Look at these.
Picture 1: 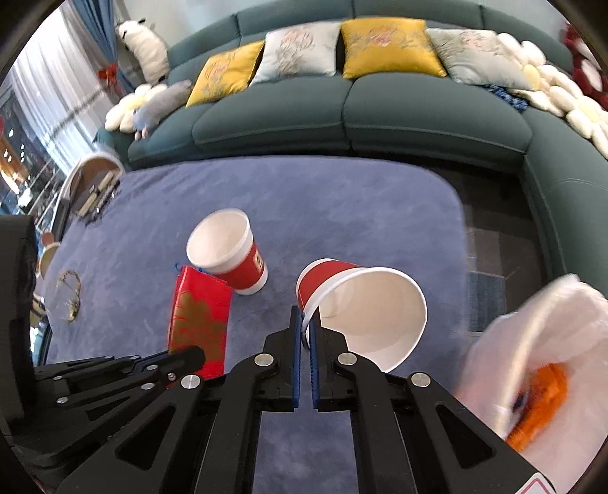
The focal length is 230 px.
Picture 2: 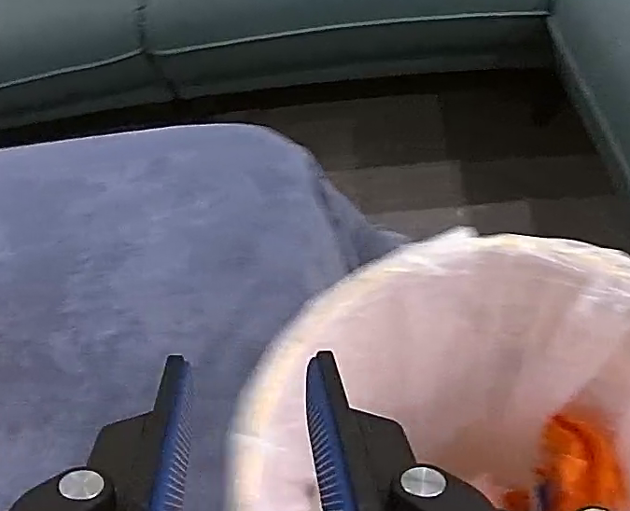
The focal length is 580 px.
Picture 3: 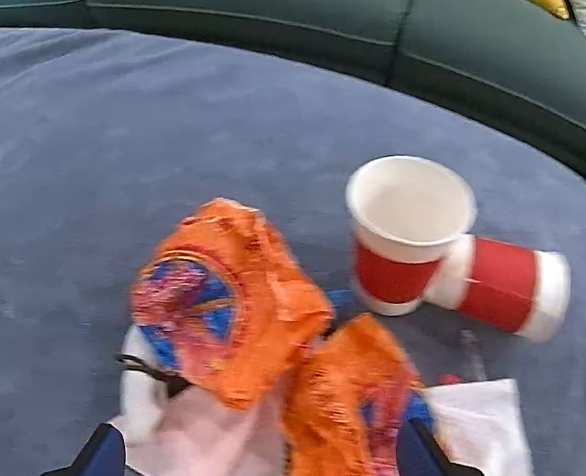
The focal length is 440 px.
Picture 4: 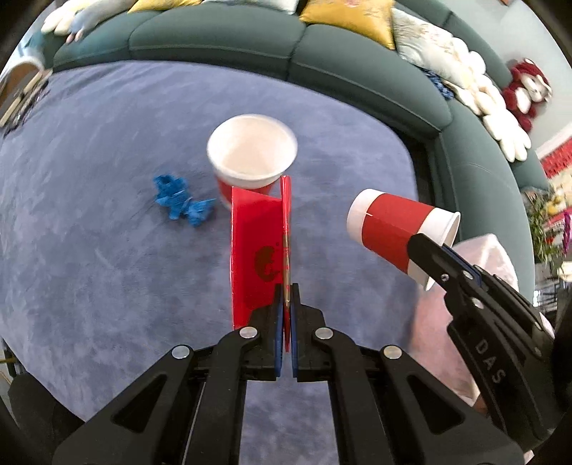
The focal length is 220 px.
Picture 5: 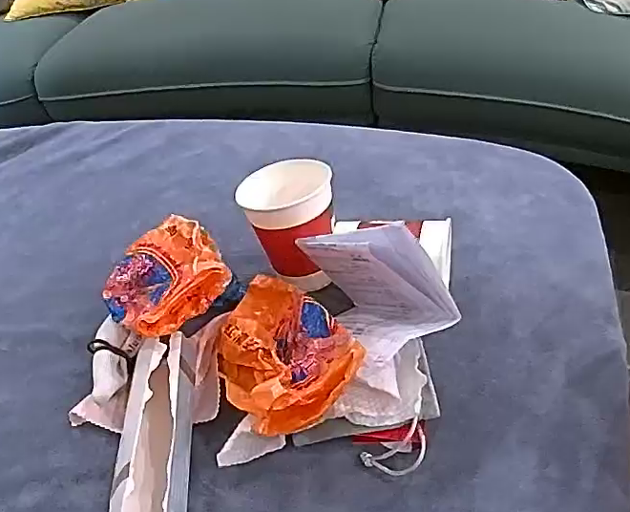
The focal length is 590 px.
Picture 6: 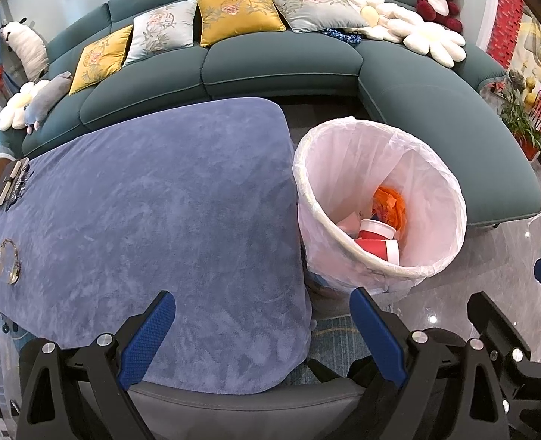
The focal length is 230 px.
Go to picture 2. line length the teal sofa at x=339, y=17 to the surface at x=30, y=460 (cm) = 78
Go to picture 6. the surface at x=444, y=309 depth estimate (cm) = 64
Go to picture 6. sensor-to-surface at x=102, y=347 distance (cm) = 6
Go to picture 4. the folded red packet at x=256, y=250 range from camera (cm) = 13
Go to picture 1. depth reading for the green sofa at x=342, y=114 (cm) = 70
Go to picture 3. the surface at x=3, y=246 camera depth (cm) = 29
